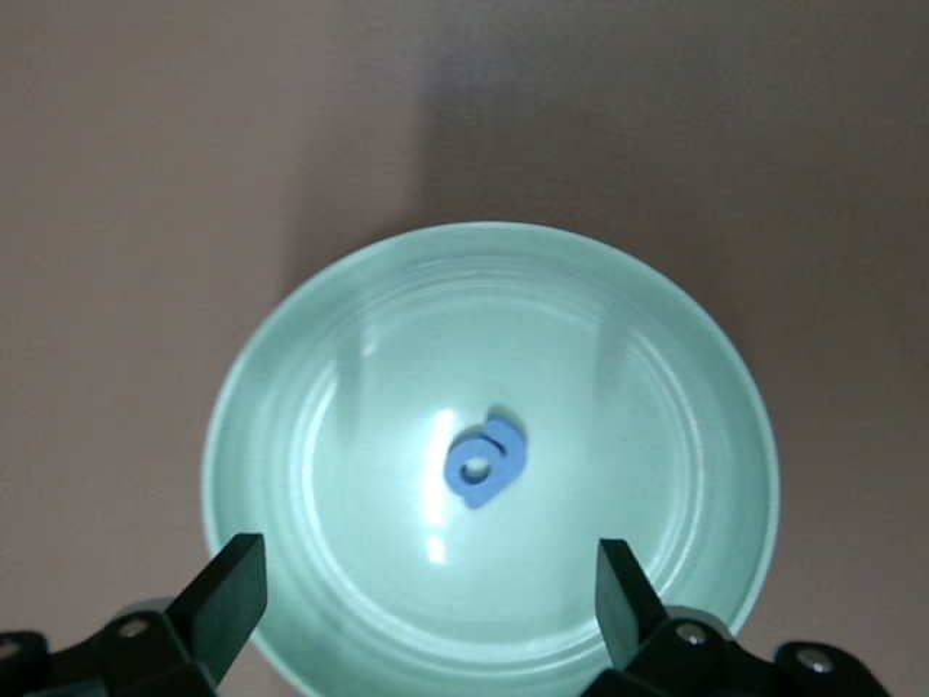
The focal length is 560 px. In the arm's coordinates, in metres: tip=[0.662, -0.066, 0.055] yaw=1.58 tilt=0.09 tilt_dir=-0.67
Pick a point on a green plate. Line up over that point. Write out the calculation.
Green plate: at (363, 365)
Spot straight below the gripper: (450, 493)
Offset right in the picture ≈ -0.030 m
Offset up in the picture ≈ 0.052 m
Picture right, in the arm's axes = (cos(yaw), sin(yaw)) = (cos(1.58), sin(1.58)) = (-0.009, 1.000)
Picture up, in the arm's axes = (-sin(yaw), cos(yaw)) = (-1.000, -0.009)
Move = offset right * picture right + offset up * picture up = -0.030 * (-0.009, 1.000) + 0.052 * (-1.000, -0.009) = (-0.052, -0.030) m
Goal = tip + move = (0.662, -0.066) + (-0.052, -0.030) = (0.610, -0.096) m
Length of the move = sqrt((-0.052)^2 + (-0.030)^2) = 0.060 m
Already lined up (within 0.02 m)? 0.060 >= 0.02, so no
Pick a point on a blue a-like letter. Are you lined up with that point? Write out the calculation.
Blue a-like letter: at (485, 465)
Spot straight below the gripper: (450, 493)
Offset right in the picture ≈ 0.014 m
Offset up in the picture ≈ 0.012 m
Picture right, in the arm's axes = (cos(yaw), sin(yaw)) = (cos(1.58), sin(1.58)) = (-0.009, 1.000)
Picture up, in the arm's axes = (-sin(yaw), cos(yaw)) = (-1.000, -0.009)
Move = offset right * picture right + offset up * picture up = 0.014 * (-0.009, 1.000) + 0.012 * (-1.000, -0.009) = (-0.012, 0.014) m
Goal = tip + move = (0.662, -0.066) + (-0.012, 0.014) = (0.650, -0.052) m
Length of the move = sqrt((-0.012)^2 + 0.014^2) = 0.018 m
Lined up (within 0.02 m)? 0.018 < 0.02, so yes
